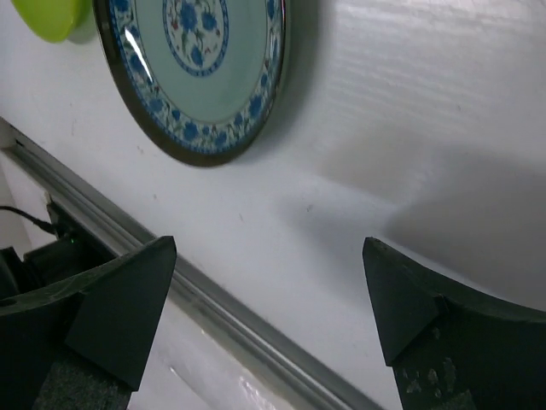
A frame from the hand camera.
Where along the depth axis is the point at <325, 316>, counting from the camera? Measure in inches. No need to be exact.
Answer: 8
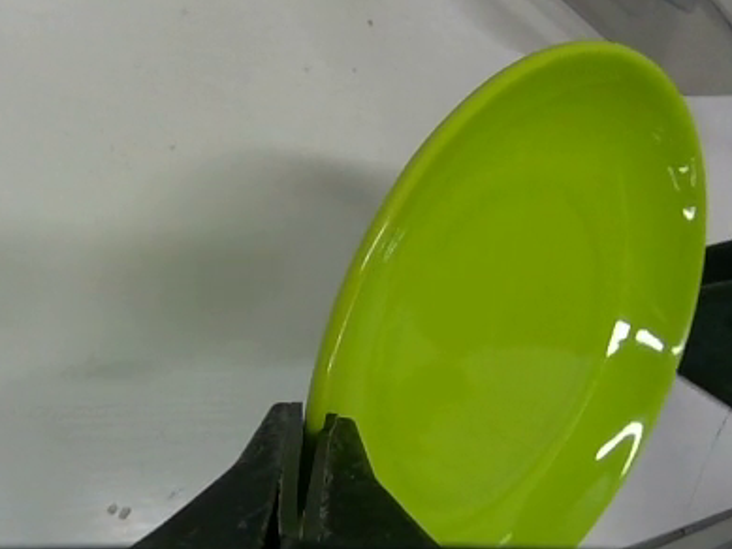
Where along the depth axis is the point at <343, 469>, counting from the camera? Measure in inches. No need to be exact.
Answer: 4
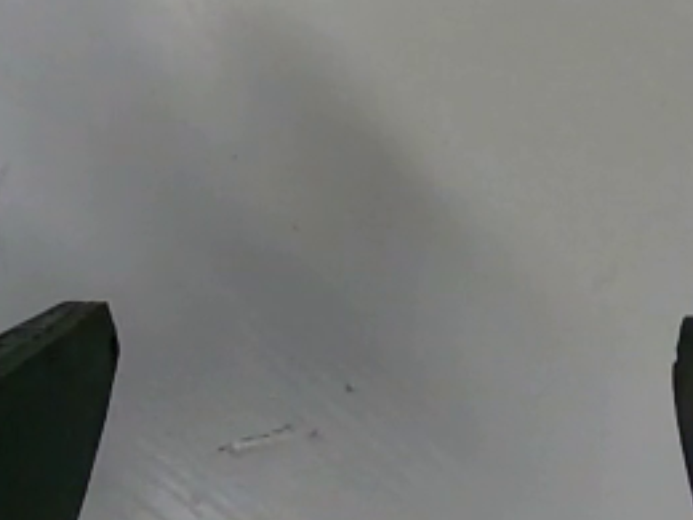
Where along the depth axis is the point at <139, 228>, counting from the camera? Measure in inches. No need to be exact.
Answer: 10
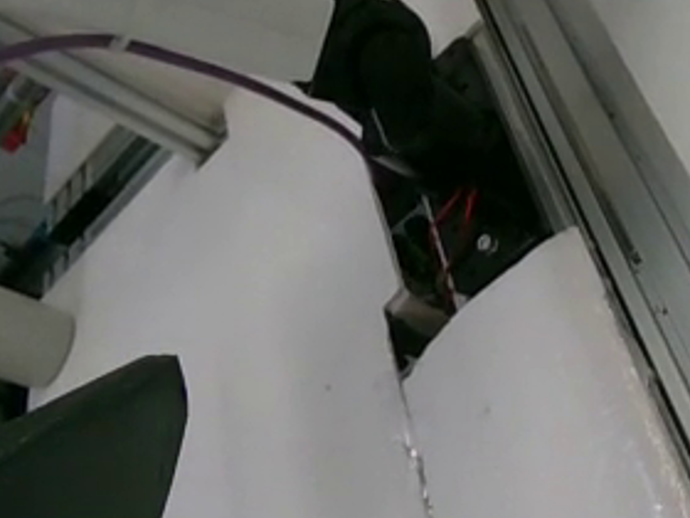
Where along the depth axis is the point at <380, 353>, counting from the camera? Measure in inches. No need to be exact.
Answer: 24
